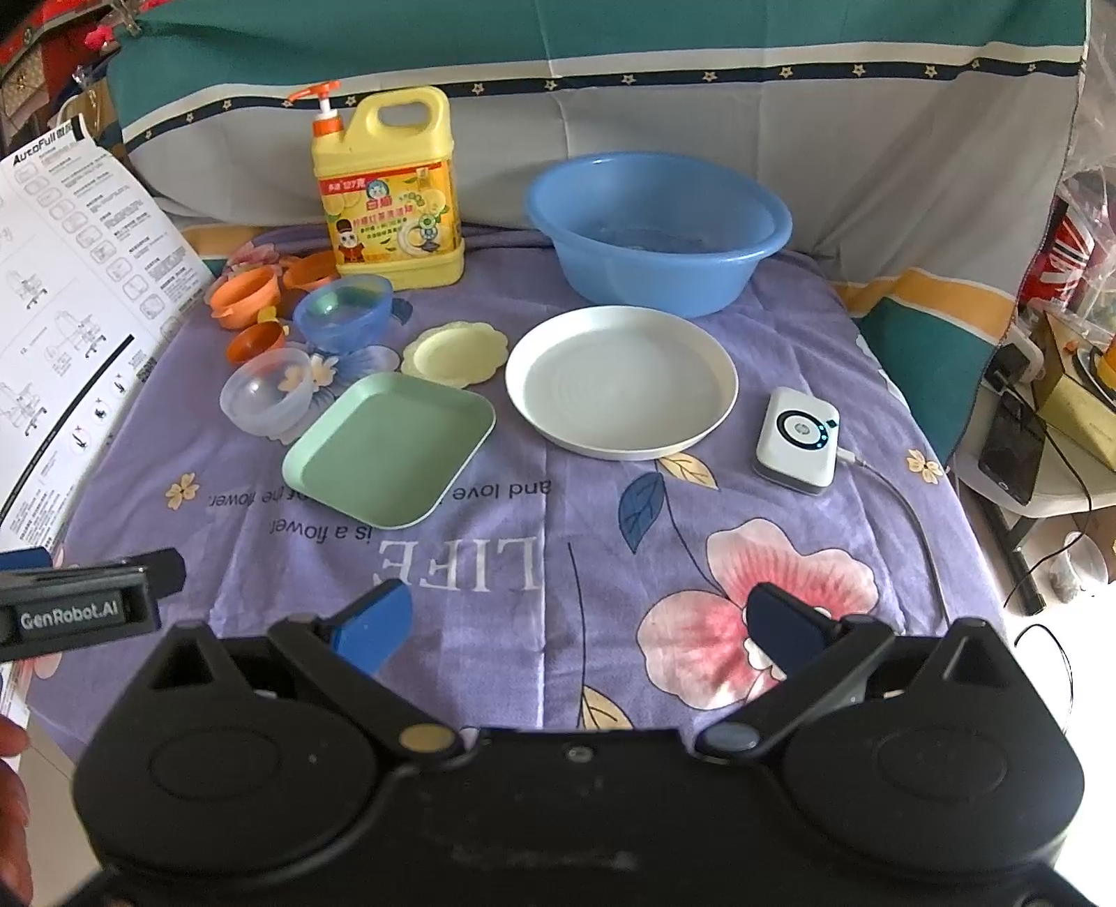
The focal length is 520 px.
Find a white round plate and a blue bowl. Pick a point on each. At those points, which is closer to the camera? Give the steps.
White round plate: at (614, 382), depth ≈ 43.0 cm
Blue bowl: at (672, 234), depth ≈ 59.9 cm
Comparison: 43.0 < 59.9
Answer: white round plate
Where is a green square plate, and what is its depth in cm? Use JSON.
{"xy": [389, 448], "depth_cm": 38.2}
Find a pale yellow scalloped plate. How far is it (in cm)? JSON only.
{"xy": [459, 354], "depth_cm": 46.0}
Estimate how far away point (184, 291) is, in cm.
58.3
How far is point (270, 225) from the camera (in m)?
0.581
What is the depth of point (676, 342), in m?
0.463
